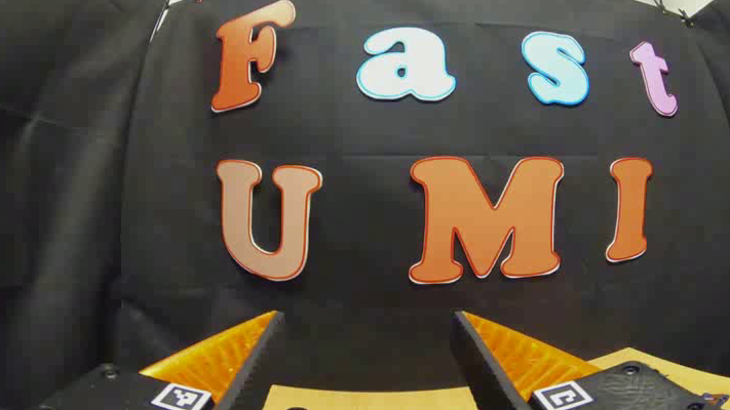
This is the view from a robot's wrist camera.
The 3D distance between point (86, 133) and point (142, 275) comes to 50.0 centimeters.
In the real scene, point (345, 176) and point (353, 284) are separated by 30.2 centimeters, point to point.
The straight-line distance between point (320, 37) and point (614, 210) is 100.9 centimeters.
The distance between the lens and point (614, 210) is 72.2 centimeters.
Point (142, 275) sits 81.0 centimeters from the camera.
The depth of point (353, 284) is 79.3 centimeters.
